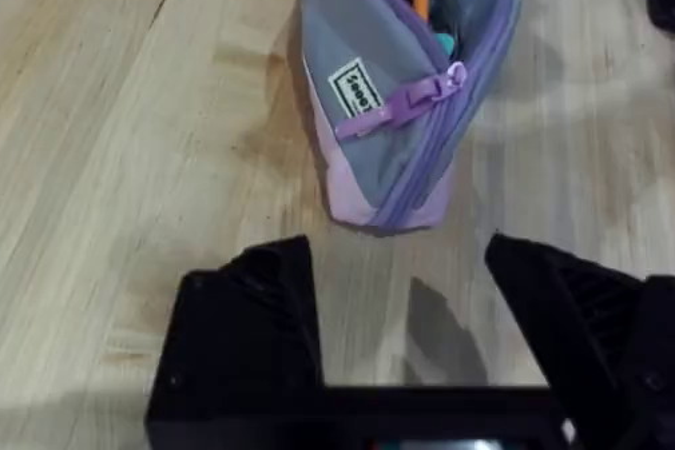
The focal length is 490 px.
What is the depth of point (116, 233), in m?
0.260
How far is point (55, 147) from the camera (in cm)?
27.3
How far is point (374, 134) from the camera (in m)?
0.251
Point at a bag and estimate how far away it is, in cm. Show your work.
Position in the image: (394, 95)
Edges: (411, 6), (411, 227)
Size in pixels = 227 - 6 = 221 px
Actual size ≈ 11.5 cm
Depth = focal length · actual size / size in pixels = 490 · 11.5 / 221 = 25.5 cm
